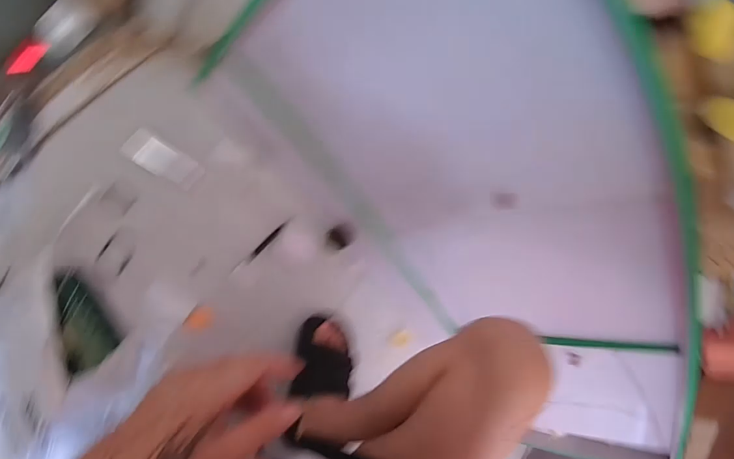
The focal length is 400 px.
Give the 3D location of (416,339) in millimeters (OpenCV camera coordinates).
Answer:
(110, 232, 836)

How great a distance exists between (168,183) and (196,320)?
0.217 meters

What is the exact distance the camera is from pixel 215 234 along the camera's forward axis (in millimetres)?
597

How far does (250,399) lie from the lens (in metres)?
0.232

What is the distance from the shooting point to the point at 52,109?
44.8 centimetres

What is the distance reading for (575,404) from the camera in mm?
851

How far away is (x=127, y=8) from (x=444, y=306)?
809mm

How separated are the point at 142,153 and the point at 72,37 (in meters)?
0.249

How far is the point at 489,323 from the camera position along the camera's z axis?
1.262ft

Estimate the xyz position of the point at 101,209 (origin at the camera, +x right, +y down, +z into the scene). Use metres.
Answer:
(-0.382, -0.039, 0.489)

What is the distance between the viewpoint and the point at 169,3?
1.689 feet

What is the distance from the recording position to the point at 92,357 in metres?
0.403

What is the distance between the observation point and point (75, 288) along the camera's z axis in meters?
0.432

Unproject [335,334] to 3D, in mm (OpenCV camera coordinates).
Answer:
(-53, 181, 675)

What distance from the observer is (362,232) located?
720 mm
